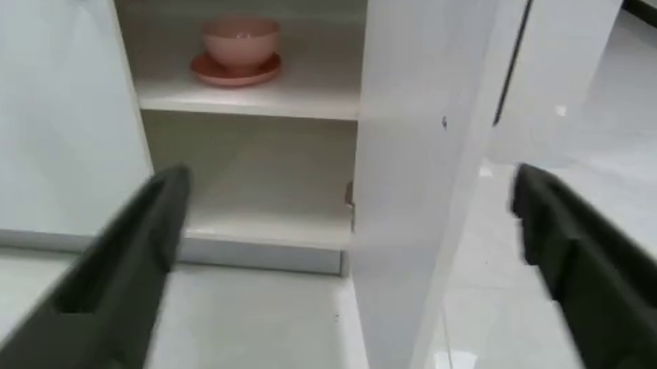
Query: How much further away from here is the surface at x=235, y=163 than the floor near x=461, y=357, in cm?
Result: I'd say 21.8cm.
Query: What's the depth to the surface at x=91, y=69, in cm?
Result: It's about 68.3cm away.
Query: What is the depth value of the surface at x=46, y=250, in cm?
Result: Maybe 100.3cm.
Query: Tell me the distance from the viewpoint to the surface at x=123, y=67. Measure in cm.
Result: It's 67.4cm away.
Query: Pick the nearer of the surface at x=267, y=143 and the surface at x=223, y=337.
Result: The surface at x=223, y=337, it seems.
